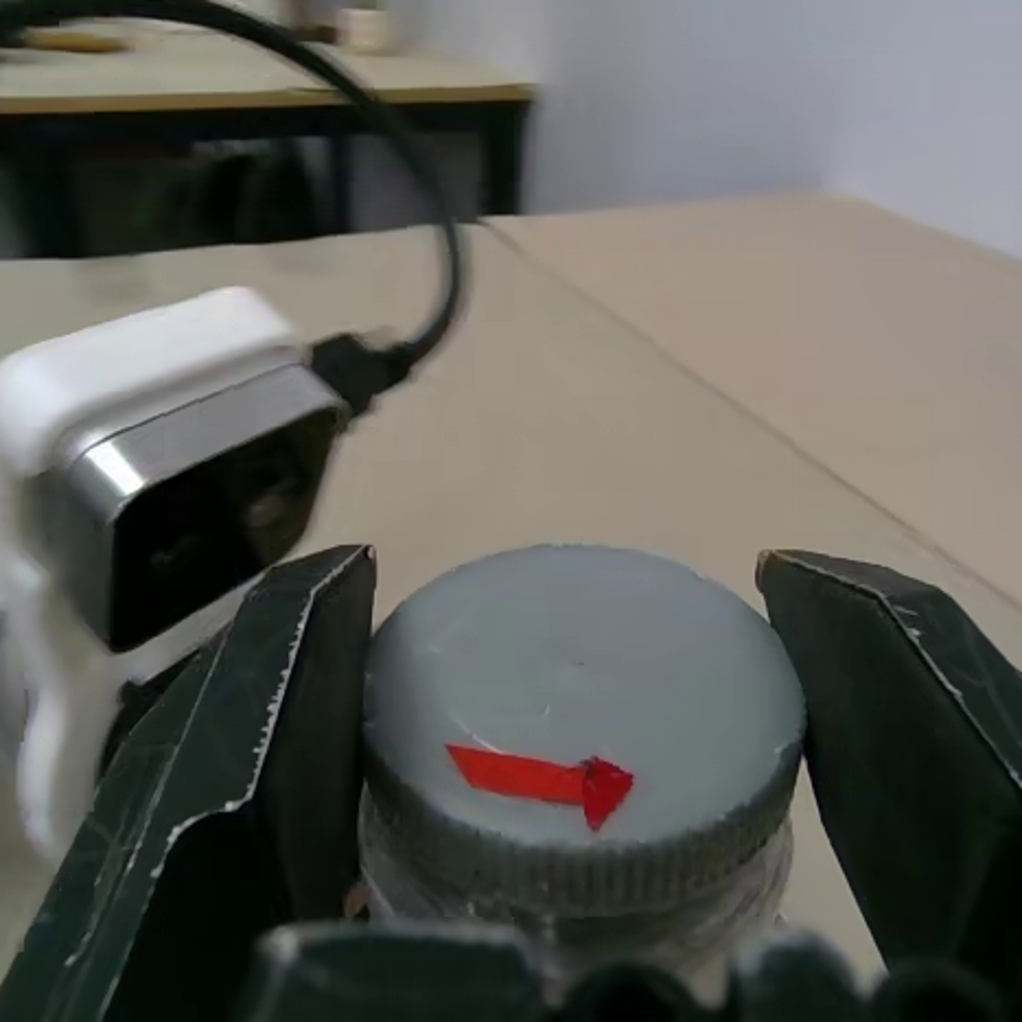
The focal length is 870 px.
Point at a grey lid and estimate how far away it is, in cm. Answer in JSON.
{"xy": [565, 655], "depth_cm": 8.7}
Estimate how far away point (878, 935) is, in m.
0.076
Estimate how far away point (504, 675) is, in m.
0.085
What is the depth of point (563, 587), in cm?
9.8
